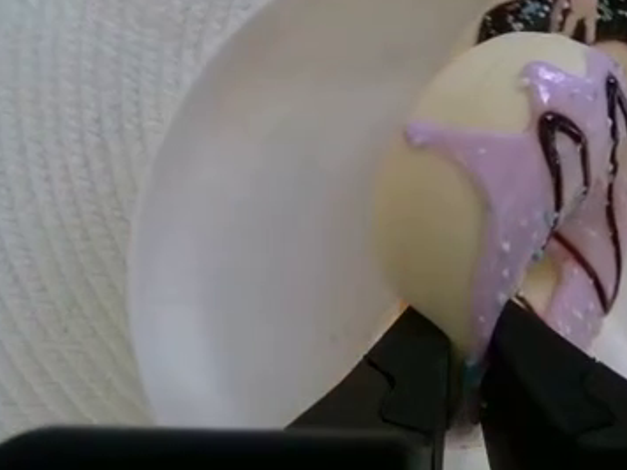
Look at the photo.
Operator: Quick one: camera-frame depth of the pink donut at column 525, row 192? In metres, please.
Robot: Roughly 0.085 metres.
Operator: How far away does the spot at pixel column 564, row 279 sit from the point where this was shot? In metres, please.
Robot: Roughly 0.112 metres.
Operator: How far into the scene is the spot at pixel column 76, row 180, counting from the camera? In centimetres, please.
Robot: Roughly 16.7 centimetres.
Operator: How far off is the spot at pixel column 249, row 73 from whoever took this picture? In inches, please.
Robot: Roughly 6.1 inches.
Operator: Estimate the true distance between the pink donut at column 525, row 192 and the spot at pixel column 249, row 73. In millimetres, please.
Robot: Roughly 93 millimetres.
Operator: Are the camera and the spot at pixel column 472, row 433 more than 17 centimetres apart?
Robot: No.
